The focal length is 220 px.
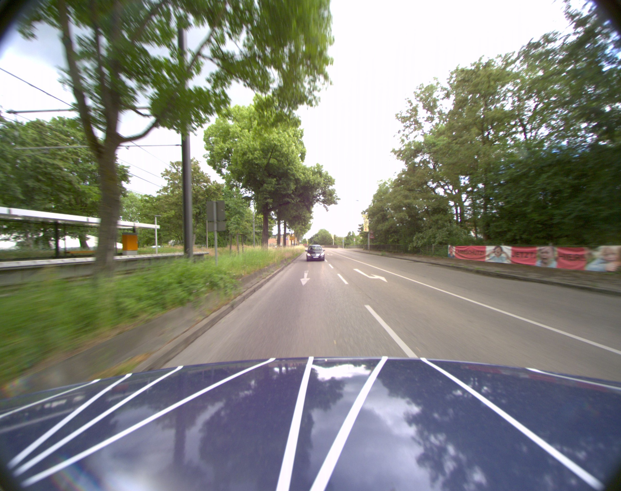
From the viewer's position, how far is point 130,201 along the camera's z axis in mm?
78833

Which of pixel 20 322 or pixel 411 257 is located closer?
pixel 20 322

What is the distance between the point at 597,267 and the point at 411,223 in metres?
18.7

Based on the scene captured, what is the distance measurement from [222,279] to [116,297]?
3138mm

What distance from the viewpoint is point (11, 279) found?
35.1ft

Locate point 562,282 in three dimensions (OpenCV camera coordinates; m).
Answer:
(9.23, 1.25, 8.01)

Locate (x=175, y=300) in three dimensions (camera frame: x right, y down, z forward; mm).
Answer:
(-2602, 993, 4169)

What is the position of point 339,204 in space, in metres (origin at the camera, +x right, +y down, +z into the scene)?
(2.85, -4.50, 22.80)

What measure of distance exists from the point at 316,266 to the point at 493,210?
12389 millimetres

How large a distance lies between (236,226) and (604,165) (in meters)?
17.3

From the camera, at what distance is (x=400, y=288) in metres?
7.84

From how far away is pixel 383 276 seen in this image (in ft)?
34.3

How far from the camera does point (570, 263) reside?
9.41 meters

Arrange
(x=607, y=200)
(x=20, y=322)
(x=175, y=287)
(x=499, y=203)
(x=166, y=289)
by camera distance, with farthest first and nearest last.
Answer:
(x=499, y=203) → (x=607, y=200) → (x=175, y=287) → (x=166, y=289) → (x=20, y=322)

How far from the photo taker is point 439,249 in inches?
827

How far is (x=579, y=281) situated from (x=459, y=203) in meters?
13.5

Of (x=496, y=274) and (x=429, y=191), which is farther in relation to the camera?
(x=429, y=191)

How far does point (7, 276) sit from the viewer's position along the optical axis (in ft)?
34.6

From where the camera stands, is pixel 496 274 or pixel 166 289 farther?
pixel 496 274

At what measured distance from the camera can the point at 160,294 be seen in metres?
4.36

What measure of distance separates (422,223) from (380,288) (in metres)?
19.5

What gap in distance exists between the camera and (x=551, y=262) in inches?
399

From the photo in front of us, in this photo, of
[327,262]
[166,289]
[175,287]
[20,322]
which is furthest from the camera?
[327,262]
